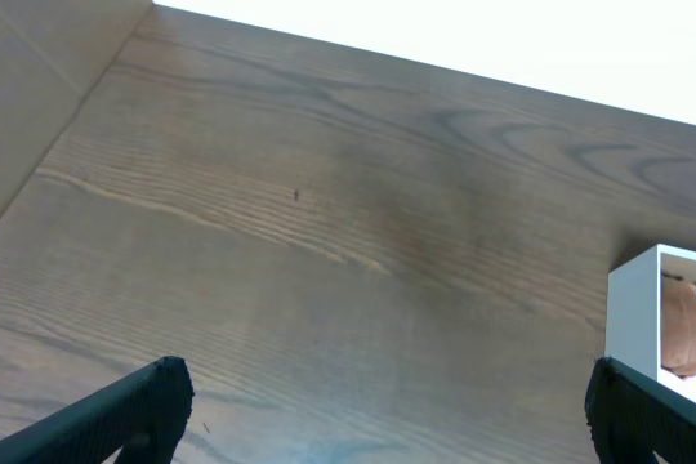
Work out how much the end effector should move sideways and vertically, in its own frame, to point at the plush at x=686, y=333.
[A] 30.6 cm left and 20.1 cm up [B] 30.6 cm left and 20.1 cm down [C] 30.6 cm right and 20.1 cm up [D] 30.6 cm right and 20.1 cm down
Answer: D
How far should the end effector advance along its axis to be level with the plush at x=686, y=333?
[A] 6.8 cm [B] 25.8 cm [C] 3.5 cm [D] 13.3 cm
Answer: B
